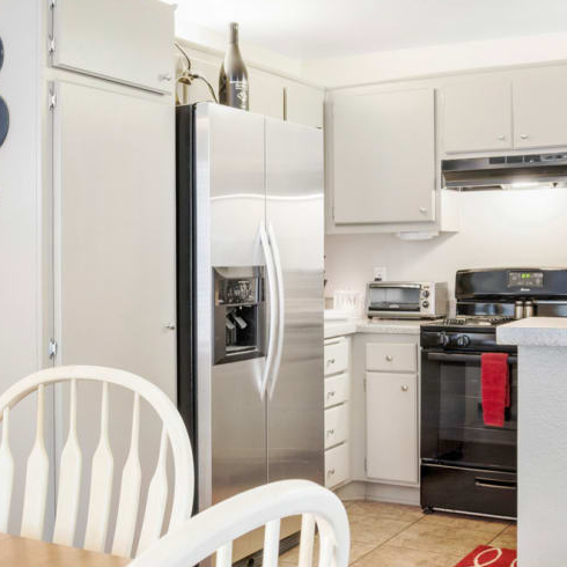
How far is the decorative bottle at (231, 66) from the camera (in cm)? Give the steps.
Edge pixels: (233, 22), (233, 108)
Actual size ≈ 36.5 cm
Apparent size = 108 - 22 = 86 px
Focal length ≈ 920 px
Distance from the camera = focal length · actual size / apparent size = 920 · 36.5 / 86 = 390.5 cm
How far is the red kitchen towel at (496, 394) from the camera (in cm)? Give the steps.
Edge pixels: (495, 352), (494, 426)
Actual size ≈ 35.1 cm
Apparent size = √((495 - 494)² + (426 - 352)²) = 74 px
Distance from the camera = focal length · actual size / apparent size = 920 · 35.1 / 74 = 436.4 cm
